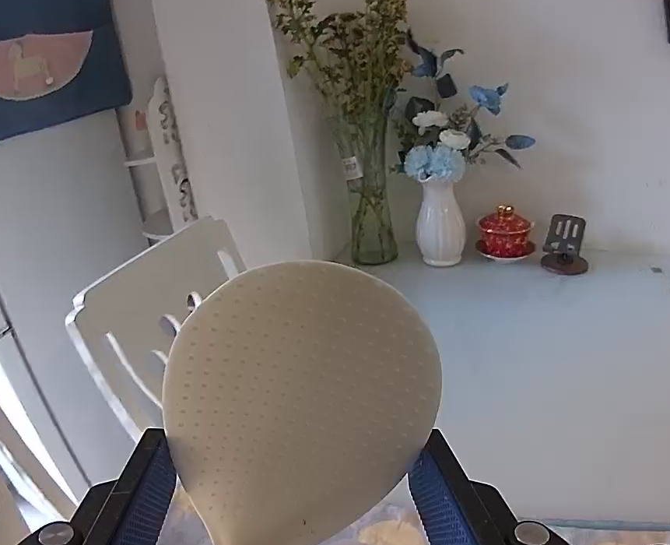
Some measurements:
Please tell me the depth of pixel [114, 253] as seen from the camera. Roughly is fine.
Roughly 111 cm.
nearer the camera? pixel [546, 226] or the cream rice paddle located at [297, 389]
The cream rice paddle located at [297, 389].
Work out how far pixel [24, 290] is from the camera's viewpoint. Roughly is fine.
Roughly 87 cm.
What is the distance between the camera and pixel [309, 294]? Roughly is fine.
Roughly 12 cm.
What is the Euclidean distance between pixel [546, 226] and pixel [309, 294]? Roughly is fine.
Roughly 89 cm.
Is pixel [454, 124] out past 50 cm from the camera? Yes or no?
Yes.
